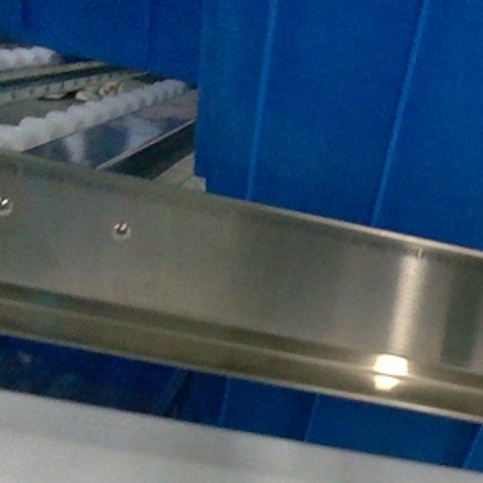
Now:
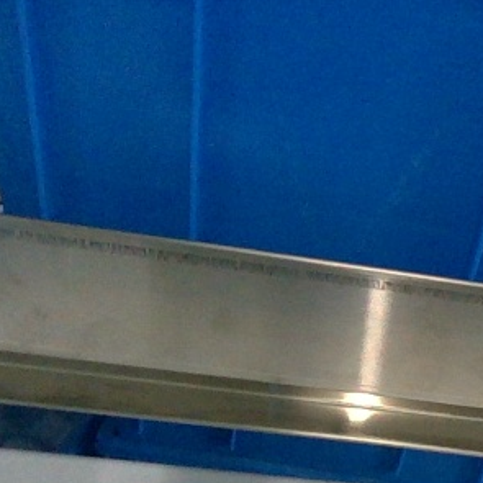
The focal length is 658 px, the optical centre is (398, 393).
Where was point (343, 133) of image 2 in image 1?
out of view
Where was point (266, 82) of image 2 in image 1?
[461, 98]
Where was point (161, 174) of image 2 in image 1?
[354, 172]
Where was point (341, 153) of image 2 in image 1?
out of view
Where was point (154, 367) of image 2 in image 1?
[327, 342]
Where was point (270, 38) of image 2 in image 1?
[473, 61]
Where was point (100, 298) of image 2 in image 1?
[296, 276]
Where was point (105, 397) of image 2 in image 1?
[275, 367]
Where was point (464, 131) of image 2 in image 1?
out of view
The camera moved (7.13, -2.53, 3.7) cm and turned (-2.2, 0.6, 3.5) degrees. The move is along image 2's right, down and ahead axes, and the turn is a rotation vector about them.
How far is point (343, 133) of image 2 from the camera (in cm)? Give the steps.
Match in image 1: out of view, so can't triangulate
Depth ≈ 27.8 cm
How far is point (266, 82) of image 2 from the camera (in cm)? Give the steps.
Match in image 1: (461, 98)
Lens distortion: small
Corrected for the turn = (461, 98) rotated by (2.2, -0.6, -3.5) degrees = (436, 64)
Shift in x = 436 - 266 = 170 px
Pixels from centre = 436 - 398 = 38 px
Depth = (focal length × move right - pixels from centre × move ahead) / shift = (658 × 7.13 - 38 × 3.7) / 170 = (4691.54 - 140.6) / 170 = 4550.94 / 170 = 26.8 cm
